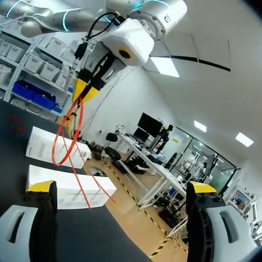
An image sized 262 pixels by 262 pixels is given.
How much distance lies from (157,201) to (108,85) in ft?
9.574

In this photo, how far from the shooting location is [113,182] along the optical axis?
1995 millimetres

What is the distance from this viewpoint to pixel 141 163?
3.258 meters

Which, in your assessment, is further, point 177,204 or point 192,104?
point 192,104

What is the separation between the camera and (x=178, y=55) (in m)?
1.696

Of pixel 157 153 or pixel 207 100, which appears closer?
pixel 207 100

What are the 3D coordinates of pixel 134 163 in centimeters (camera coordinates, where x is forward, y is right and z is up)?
(315.7, 10.7, -89.5)

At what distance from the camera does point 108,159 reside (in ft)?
9.217

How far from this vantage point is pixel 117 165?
9.103 ft

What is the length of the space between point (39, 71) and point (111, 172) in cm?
234.4

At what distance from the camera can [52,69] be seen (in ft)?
4.175

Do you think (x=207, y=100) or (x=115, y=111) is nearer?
(x=207, y=100)

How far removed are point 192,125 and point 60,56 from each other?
529.3cm

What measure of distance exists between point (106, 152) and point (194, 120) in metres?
3.768

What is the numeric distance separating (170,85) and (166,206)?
3174 mm

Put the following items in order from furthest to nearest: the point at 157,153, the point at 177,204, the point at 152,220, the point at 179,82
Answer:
1. the point at 157,153
2. the point at 179,82
3. the point at 177,204
4. the point at 152,220

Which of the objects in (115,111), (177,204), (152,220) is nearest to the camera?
(152,220)

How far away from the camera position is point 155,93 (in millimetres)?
3848

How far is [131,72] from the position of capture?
2.869 m

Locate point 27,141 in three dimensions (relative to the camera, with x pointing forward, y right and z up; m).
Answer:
(0.364, -0.467, -0.043)

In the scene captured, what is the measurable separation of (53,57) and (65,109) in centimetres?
107.0

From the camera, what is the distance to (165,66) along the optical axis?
2.299 m

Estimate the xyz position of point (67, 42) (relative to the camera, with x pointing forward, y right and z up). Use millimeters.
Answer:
(1492, -1194, 1766)
